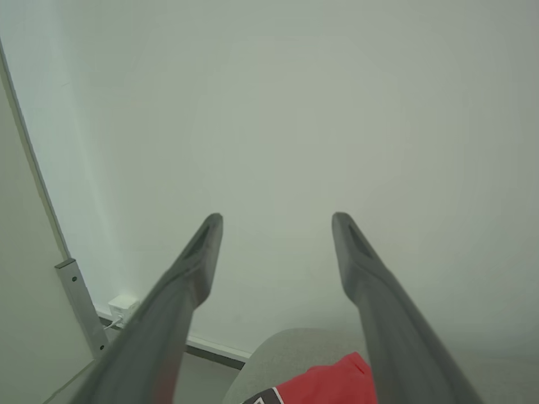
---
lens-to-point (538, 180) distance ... 0.356 m.
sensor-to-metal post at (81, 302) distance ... 0.664 m.
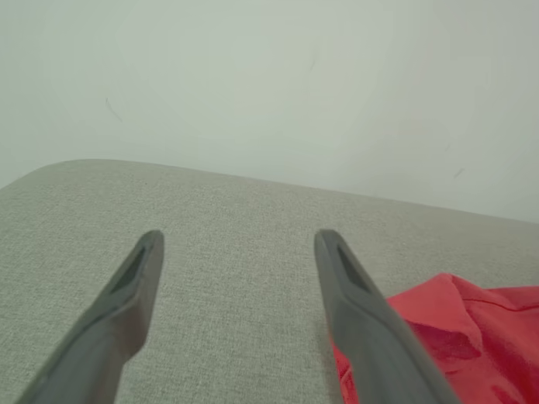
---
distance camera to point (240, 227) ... 0.341 m.
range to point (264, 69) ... 0.575 m.
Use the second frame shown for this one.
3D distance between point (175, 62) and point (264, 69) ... 0.139 m.
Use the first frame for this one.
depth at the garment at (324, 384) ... 0.281 m.
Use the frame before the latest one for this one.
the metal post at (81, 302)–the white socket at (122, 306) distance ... 0.124 m.
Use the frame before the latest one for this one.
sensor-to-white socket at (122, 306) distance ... 0.764 m.
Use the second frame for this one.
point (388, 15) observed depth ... 0.544 m.
